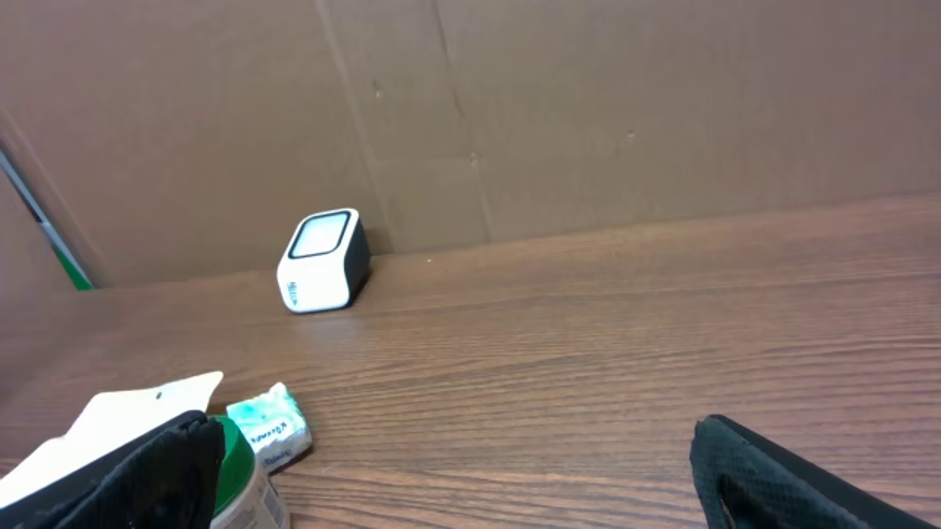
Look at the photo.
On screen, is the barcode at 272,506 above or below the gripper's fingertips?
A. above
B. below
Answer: B
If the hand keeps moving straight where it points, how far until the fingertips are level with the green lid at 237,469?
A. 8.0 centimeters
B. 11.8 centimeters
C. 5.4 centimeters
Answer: B
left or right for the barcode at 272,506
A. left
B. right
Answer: A
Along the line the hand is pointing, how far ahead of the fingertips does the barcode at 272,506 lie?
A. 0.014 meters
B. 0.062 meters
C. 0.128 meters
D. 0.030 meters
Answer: C
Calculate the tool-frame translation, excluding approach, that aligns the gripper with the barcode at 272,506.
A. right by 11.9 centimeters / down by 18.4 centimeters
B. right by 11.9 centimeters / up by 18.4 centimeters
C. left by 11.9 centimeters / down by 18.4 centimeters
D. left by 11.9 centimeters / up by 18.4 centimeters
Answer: C
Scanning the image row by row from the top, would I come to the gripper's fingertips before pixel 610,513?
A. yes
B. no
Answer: A
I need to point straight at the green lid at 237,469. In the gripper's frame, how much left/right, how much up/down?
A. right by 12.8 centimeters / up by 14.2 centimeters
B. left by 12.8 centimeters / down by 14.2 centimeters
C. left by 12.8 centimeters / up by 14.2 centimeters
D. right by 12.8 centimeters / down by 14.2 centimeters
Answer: B
